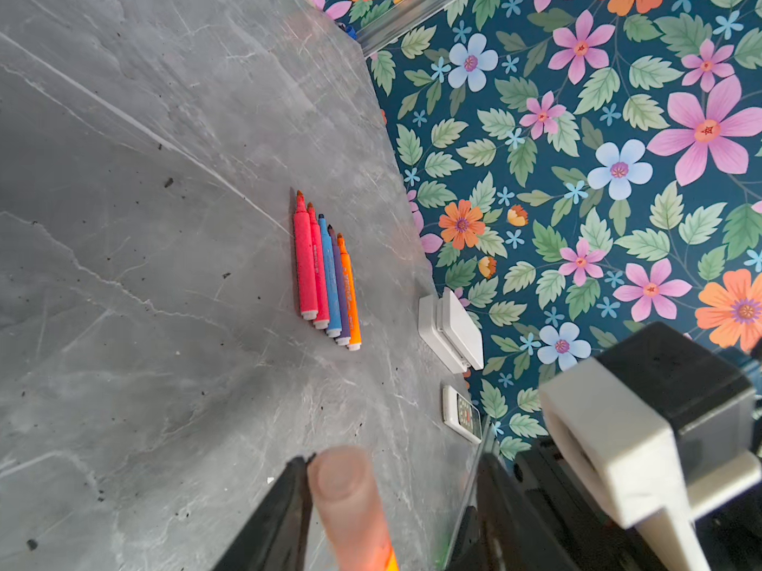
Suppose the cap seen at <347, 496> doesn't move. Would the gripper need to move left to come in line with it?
yep

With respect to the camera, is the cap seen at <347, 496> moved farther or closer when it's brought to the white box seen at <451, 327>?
farther

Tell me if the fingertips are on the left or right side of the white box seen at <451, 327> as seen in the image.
left

